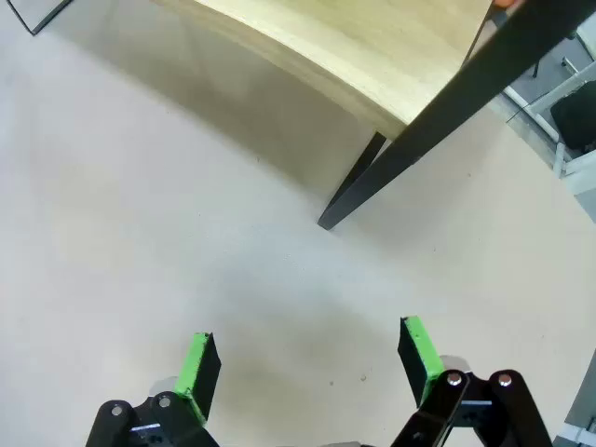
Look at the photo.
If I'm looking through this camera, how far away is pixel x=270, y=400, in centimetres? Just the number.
23.4
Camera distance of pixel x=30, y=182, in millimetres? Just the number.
233
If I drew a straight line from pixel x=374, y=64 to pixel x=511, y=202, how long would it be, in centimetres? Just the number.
26.8
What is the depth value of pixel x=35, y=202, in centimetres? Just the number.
23.1
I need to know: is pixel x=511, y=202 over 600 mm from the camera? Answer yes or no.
no
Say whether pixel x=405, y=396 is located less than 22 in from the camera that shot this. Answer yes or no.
yes
